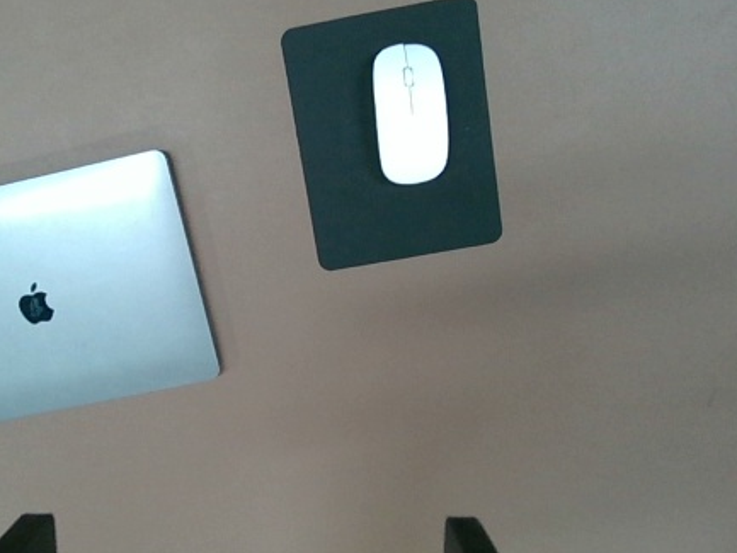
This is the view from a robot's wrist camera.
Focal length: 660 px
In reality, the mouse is 5.8 cm wide.
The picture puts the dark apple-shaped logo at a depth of 60.3 cm.
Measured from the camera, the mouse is 53.6 cm away.
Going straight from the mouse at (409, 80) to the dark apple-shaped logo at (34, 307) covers 38.5 cm.
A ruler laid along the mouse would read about 11.4 cm.
